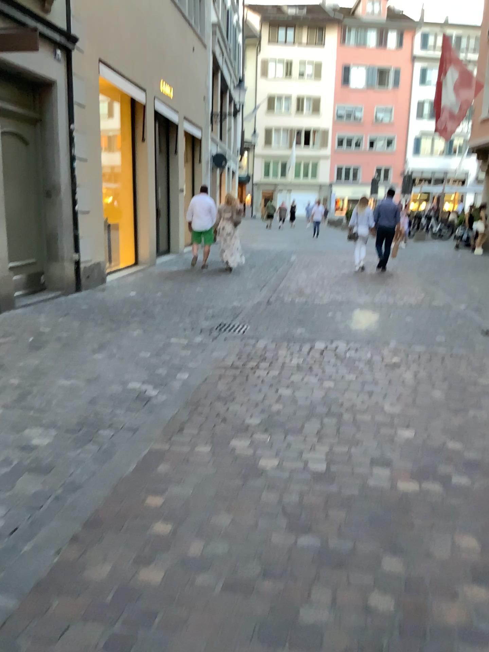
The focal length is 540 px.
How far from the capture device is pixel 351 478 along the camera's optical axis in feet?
8.75

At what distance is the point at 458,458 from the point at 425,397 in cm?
90

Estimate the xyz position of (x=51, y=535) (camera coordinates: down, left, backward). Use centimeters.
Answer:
(86, 76, -215)

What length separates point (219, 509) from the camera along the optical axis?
235cm

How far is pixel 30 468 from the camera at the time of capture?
2713 millimetres

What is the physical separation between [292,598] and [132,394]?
231cm

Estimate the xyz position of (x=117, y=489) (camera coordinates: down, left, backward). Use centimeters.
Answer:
(79, 59, -253)

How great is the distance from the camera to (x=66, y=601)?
72.1 inches

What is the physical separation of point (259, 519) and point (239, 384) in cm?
185

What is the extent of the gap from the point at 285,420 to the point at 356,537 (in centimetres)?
123

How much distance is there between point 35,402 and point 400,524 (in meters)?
2.53

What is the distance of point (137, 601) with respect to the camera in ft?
5.98

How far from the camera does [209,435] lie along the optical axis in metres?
3.14

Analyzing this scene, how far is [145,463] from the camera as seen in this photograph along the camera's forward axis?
2793 mm

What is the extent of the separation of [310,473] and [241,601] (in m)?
0.94

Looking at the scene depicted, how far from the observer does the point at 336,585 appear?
1842 mm

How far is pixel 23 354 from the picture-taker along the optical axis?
4.78m

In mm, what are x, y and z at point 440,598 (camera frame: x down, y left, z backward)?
(940, -662, -1822)
